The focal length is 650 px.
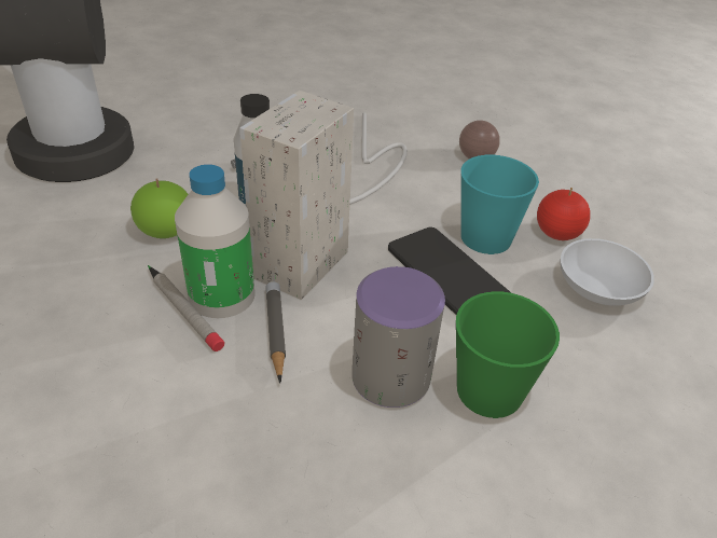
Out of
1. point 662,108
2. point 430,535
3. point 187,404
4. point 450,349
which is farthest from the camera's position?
point 662,108

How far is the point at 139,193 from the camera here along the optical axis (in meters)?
0.72

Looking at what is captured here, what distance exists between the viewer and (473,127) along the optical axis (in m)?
0.88

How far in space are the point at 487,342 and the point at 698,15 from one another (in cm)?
125.5

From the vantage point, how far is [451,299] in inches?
26.86

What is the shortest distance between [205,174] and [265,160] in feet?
0.18

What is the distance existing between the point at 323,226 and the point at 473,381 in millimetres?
225

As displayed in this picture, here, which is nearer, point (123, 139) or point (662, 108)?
point (123, 139)

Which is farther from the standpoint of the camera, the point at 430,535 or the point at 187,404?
the point at 187,404

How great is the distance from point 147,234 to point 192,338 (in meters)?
0.16

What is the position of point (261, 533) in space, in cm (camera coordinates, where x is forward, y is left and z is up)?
(49.2, 7.2, -19.8)

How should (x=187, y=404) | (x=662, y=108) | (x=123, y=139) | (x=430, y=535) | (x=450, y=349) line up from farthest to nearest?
(x=662, y=108) → (x=123, y=139) → (x=450, y=349) → (x=187, y=404) → (x=430, y=535)

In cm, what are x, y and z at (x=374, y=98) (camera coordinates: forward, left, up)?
(104.1, -2.6, 27.3)

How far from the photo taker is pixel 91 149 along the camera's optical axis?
0.82 meters

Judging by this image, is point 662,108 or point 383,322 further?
point 662,108

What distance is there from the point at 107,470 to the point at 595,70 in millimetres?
1051

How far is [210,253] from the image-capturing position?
60.4cm

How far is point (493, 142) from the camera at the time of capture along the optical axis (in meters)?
0.88

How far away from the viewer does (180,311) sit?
652 mm

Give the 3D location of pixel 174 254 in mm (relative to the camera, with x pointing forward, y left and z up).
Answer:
(729, 202, 15)

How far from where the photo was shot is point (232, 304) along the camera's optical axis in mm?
652

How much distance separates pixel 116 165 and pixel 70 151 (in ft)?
0.18

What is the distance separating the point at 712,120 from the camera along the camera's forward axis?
1.05 m
